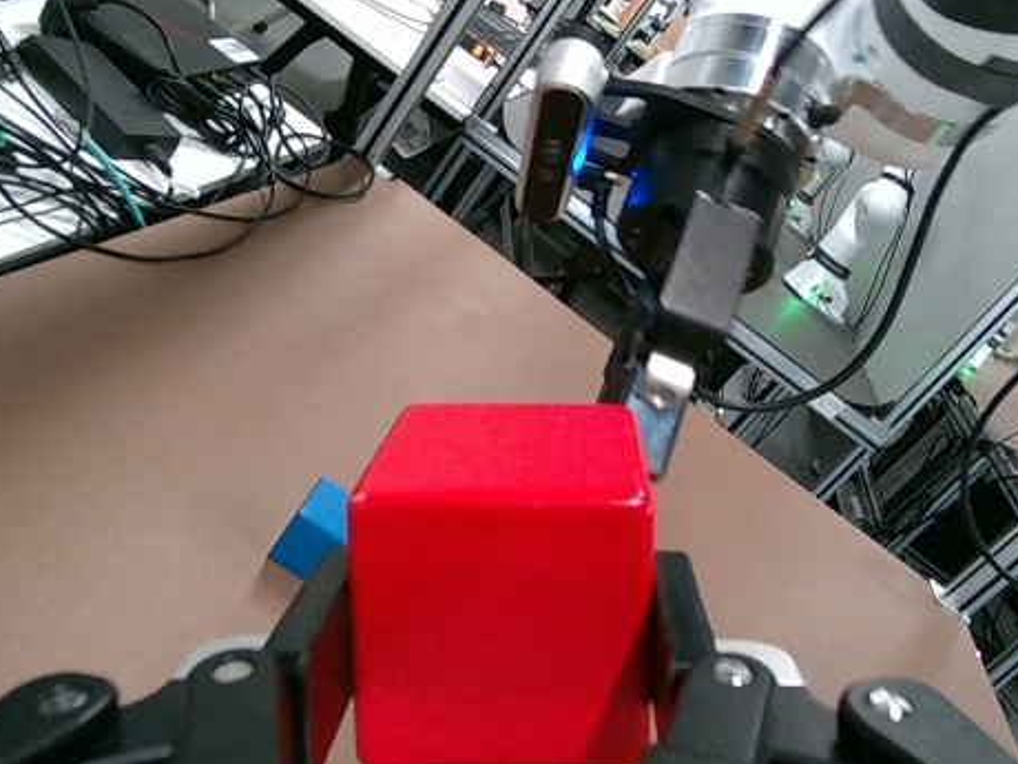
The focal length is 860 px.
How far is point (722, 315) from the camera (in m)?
0.379
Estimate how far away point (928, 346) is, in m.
2.113
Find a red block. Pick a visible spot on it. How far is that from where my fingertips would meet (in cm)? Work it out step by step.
Where the fingertips would meet: at (504, 595), depth ≈ 16.4 cm
Red block: at (499, 517), depth ≈ 14.0 cm
Ahead = object depth − fingertip depth = 14.0 − 16.4 = -2.4 cm
Right of the fingertips ≈ 0.1 cm
Down from the fingertips ≈ -2.2 cm
Distance = √(ahead² + right² + down²) = √((-2.4)² + 0.1² + (-2.2)²) = 3.3 cm
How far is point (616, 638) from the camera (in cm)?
14.1
